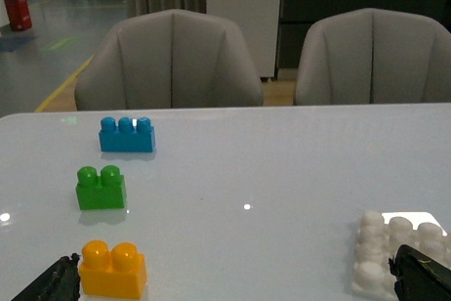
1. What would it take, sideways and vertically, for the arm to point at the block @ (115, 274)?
left: 0.084 metres; down: 0.222 metres
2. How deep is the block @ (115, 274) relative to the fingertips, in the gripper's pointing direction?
approximately 0.212 metres
